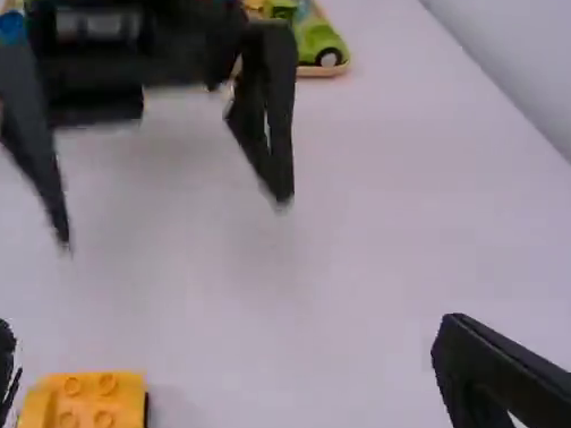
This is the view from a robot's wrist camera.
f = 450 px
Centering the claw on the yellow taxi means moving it 3 in to the left and 5 in down.
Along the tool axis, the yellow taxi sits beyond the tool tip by 3 in.
